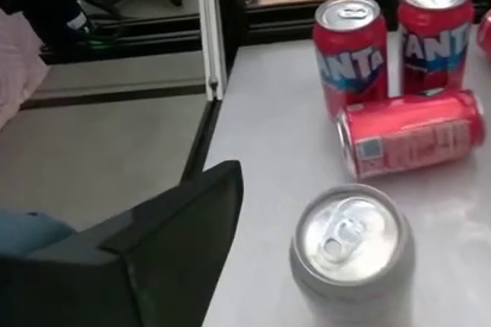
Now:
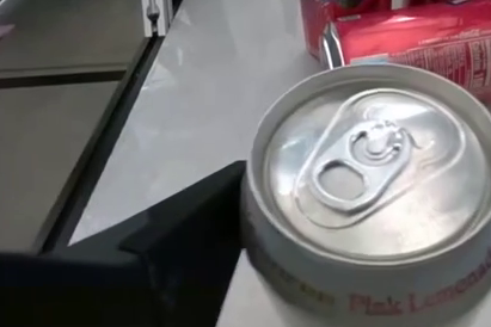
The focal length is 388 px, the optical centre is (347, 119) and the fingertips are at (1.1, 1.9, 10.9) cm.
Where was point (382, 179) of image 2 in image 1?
[350, 247]
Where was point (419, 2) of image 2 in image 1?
[409, 83]
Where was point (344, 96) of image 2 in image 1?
[339, 198]
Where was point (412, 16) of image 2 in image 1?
[398, 107]
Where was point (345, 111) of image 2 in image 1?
[338, 210]
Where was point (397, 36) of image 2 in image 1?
[387, 123]
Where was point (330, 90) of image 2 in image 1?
[331, 195]
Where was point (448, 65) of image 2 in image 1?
[422, 142]
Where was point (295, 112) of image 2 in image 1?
[315, 207]
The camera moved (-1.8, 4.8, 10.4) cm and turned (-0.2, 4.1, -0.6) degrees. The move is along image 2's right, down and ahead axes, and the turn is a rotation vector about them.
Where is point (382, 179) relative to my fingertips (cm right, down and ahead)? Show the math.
Same point in image 1: (350, 247)
Lens distortion: small
With the camera's turn undone = (350, 247) rotated by (0.2, -4.1, 0.6) degrees = (321, 246)
Shift in y = 246 − 179 = 67 px
Pixels from centre = 246 − 119 = 127 px
Depth = (focal length × move down − pixels from centre × move ahead) ÷ shift = (388 × 4.8 − 127 × 10.4) ÷ 67 = (1862.4 − 1320.8) ÷ 67 = 541.6 ÷ 67 = 8.1 cm
Right of the camera = (x − centre x) × depth ÷ focal length = (382 − 347) × 8.1 ÷ 388 = 0.7 cm
Down from the camera = (y − centre y) × depth ÷ focal length = (179 − 119) × 8.1 ÷ 388 = 1.3 cm
From the fingertips = (right, down, depth) − fingertips = (0.7, 1.3, 8.1) − (1.1, 1.9, 10.9) = (-0.4, -0.6, -2.8) cm
Would the fingertips close on that exact spot? maybe
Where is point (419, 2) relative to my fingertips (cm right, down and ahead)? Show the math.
Same point in image 1: (409, 83)
Lens distortion: small
With the camera's turn undone = (409, 83) rotated by (0.2, -4.1, 0.6) degrees = (381, 82)
Shift in y = 82 − 2 = 80 px
Pixels from centre = 82 − 119 = -37 px
Depth = (focal length × move down − pixels from centre × move ahead) ÷ shift = (388 × 4.8 − (-37) × 10.4) ÷ 80 = (1862.4 − (-384.8)) ÷ 80 = 2247.2 ÷ 80 = 28.1 cm
Right of the camera = (x − centre x) × depth ÷ focal length = (419 − 347) × 28.1 ÷ 388 = 5.2 cm
Down from the camera = (y − centre y) × depth ÷ focal length = (2 − 119) × 28.1 ÷ 388 = -8.5 cm
From the fingertips = (right, down, depth) − fingertips = (5.2, -8.5, 28.1) − (1.1, 1.9, 10.9) = (4.1, -10.4, 17.2) cm
Would the fingertips close on that exact spot? no
